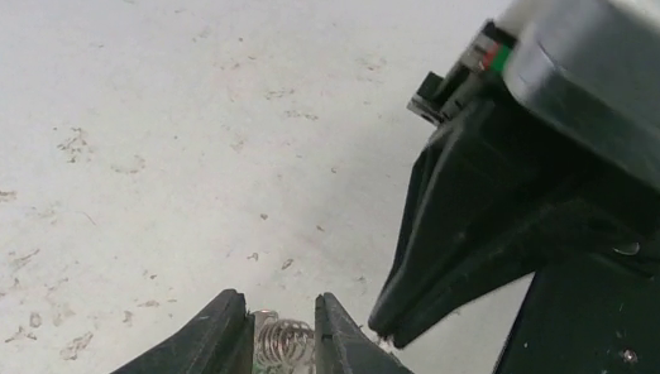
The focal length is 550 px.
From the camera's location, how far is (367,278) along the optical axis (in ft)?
1.280

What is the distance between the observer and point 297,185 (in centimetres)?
43.6

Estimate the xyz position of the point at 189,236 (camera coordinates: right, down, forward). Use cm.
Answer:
(-10.1, 3.6, 38.4)

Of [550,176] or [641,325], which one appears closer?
[550,176]

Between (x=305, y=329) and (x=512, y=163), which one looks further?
(x=305, y=329)

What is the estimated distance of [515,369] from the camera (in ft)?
1.200

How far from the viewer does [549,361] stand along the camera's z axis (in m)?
0.374

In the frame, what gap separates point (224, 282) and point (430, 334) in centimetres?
14.5

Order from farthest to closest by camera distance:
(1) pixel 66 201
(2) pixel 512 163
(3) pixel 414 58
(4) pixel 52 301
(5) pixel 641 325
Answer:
(3) pixel 414 58
(5) pixel 641 325
(1) pixel 66 201
(4) pixel 52 301
(2) pixel 512 163

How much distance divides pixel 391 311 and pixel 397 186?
251mm

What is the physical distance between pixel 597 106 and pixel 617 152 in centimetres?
1.0

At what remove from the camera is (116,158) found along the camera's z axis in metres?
0.418

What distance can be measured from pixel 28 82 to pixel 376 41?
13.28 inches

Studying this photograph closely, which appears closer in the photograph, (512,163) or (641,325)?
(512,163)

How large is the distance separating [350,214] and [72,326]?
8.42 inches

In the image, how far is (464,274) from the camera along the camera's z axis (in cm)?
19.1

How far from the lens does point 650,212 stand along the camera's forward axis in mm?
144

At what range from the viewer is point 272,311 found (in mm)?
358

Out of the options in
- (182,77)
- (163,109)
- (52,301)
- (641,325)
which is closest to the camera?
(52,301)

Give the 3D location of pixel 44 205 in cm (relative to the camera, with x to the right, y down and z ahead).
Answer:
(-20.3, 1.3, 37.7)

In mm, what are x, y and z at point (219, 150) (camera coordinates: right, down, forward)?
(-90, -29, 445)

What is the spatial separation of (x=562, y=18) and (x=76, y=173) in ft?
1.258

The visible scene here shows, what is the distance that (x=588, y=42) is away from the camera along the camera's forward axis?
3.46 inches
